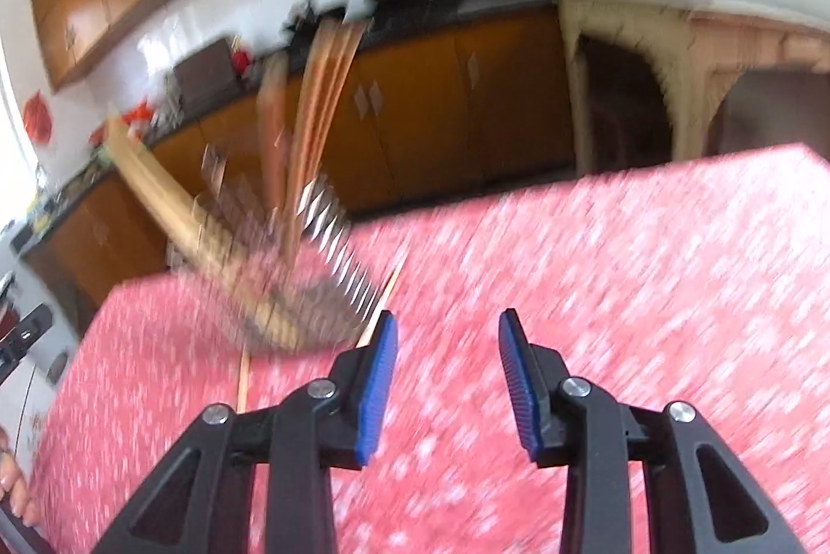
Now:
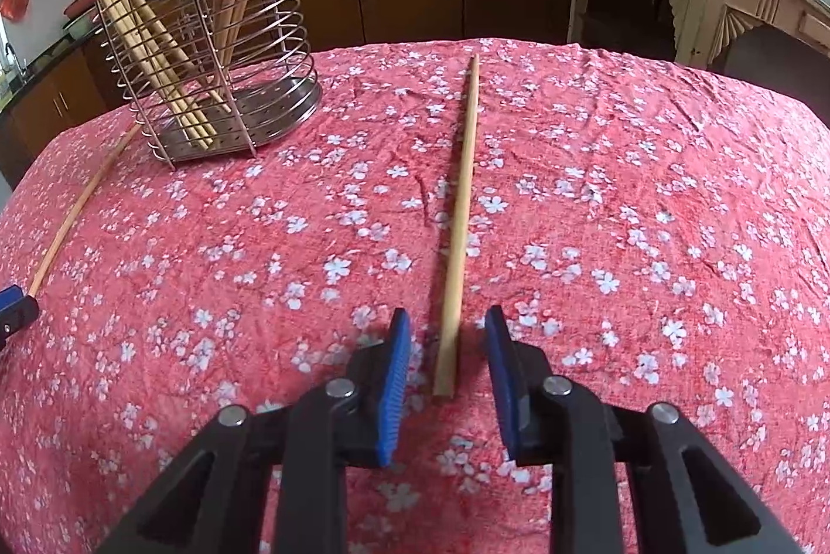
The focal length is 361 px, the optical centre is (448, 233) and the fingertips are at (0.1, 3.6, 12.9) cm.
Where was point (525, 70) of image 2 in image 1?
[539, 237]
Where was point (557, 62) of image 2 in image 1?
[565, 216]
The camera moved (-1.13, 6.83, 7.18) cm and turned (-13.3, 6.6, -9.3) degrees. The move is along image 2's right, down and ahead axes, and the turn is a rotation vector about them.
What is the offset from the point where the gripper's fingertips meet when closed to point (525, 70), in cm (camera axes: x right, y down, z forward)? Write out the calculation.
Match in image 1: (539, 237)
Lens distortion: too large to triangulate
Depth ≈ 26.4 cm
Right of the camera ≈ 6.1 cm
Down from the camera ≈ -13.0 cm
Offset = (right, down, depth) - fingertips = (6.1, -13.0, 26.4) - (0.1, 3.6, 12.9) = (6.0, -16.6, 13.5) cm
Would the fingertips close on that exact spot? no
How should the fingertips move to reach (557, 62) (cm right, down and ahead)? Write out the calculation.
Match in image 1: (565, 216)
Lens distortion: too large to triangulate
Depth ≈ 28.0 cm
Right of the camera ≈ 9.5 cm
Down from the camera ≈ -14.9 cm
Offset = (right, down, depth) - fingertips = (9.5, -14.9, 28.0) - (0.1, 3.6, 12.9) = (9.4, -18.5, 15.1) cm
Would the fingertips close on that exact spot? no
